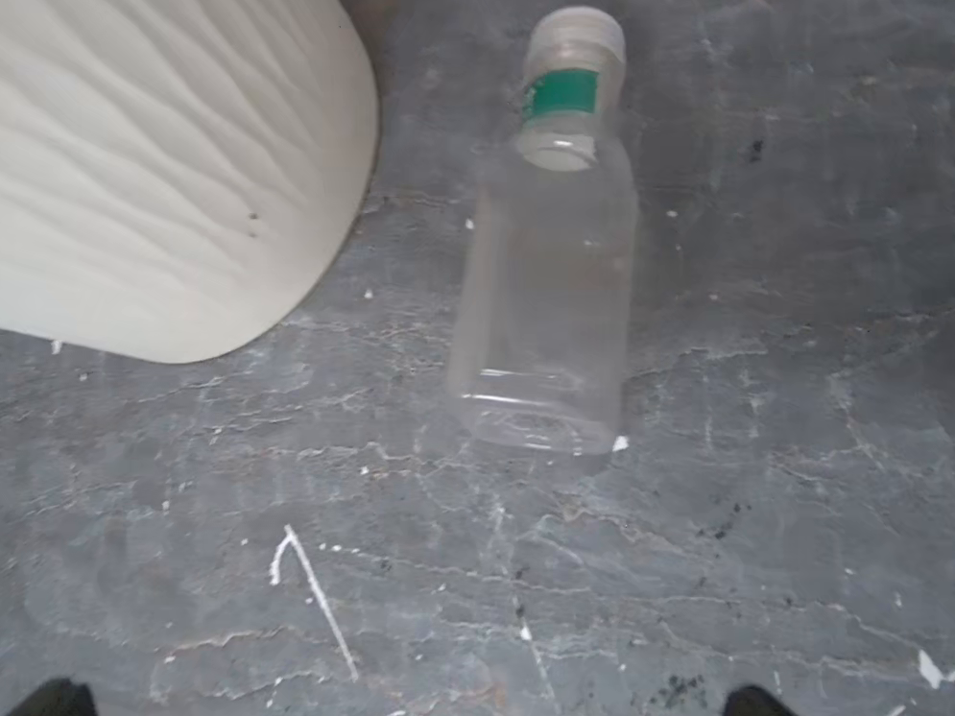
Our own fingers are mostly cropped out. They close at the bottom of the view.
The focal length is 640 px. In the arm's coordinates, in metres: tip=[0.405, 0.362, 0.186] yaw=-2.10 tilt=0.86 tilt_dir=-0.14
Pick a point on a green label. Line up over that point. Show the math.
Green label: pixel (563, 89)
Going straight down, the gripper lands at: (578, 619)
Gap right in the picture ≈ 0.018 m (measured in the arm's xy plane; from this camera angle, the point appears left of the landing spot)
Gap up in the picture ≈ 0.183 m
Picture right, in the arm's axes = (cos(yaw), sin(yaw)) = (cos(-2.10), sin(-2.10)) = (-0.505, -0.863)
Picture up, in the arm's axes = (-sin(yaw), cos(yaw)) = (0.863, -0.505)
Move = gap right × picture right + gap up × picture up = 0.018 × (-0.505, -0.863) + 0.183 × (0.863, -0.505) = (0.149, -0.108) m
Target = tip + move = (0.405, 0.362) + (0.149, -0.108) = (0.554, 0.254) m
Length of the move = √(0.149² + (-0.108)²) = 0.184 m
Lined up before the move (within 0.02 m)? 0.184 ≥ 0.02, so no
